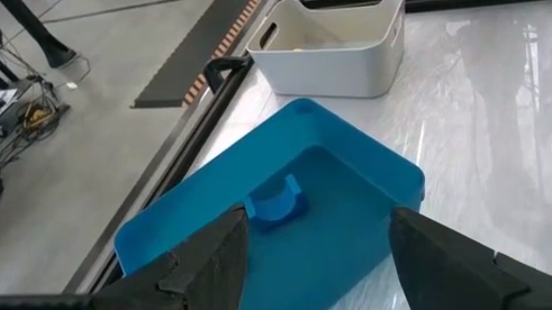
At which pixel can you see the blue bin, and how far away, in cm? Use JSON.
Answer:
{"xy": [262, 178], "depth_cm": 43.9}

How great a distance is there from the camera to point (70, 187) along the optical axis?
2.169 meters

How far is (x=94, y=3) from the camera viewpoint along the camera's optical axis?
4.389 meters

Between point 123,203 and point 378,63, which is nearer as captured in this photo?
point 378,63

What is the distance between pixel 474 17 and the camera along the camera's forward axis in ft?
1.664

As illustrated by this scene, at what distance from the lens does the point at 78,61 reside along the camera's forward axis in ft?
11.183

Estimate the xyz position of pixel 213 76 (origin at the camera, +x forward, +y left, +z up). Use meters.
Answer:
(0.617, 0.105, 0.131)

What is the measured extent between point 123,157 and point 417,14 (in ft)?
6.497

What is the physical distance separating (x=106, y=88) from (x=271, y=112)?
2.710 meters

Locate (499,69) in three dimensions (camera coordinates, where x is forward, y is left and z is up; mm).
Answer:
(429, -271, 104)

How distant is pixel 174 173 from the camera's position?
49.5 cm

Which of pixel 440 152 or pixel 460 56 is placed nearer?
pixel 440 152

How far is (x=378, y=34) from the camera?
1.736 feet

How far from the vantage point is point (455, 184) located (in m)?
0.352

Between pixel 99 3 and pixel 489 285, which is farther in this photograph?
pixel 99 3

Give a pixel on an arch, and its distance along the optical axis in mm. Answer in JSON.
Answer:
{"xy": [276, 202], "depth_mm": 403}

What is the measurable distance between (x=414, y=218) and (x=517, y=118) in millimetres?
363

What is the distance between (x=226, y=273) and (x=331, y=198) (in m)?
0.320

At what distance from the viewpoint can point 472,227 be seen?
1.049ft
